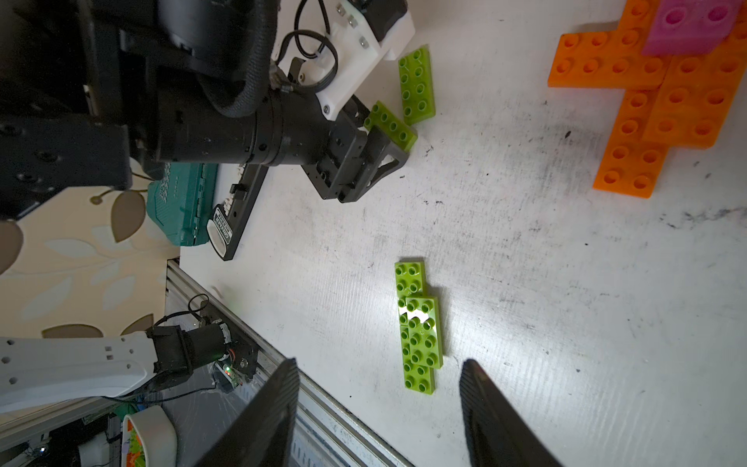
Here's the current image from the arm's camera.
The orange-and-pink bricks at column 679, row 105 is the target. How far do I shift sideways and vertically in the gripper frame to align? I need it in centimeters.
17.9 cm right, then 8.0 cm up.
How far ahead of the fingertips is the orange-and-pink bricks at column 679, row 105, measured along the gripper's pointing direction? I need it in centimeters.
11.1 cm.
